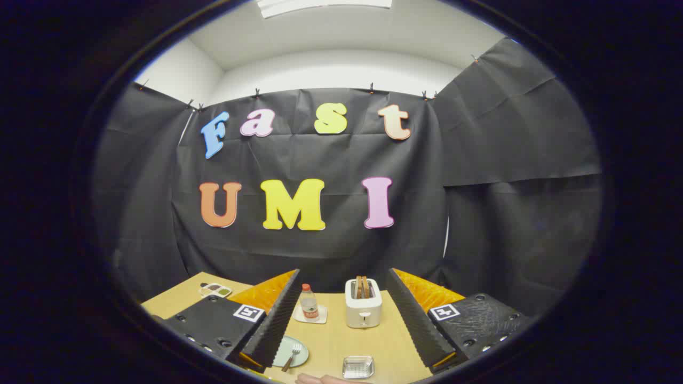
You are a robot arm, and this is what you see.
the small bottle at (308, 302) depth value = 467 mm
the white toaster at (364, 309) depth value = 419 mm
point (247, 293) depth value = 86 mm
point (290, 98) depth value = 945 mm
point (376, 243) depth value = 894 mm
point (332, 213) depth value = 905 mm
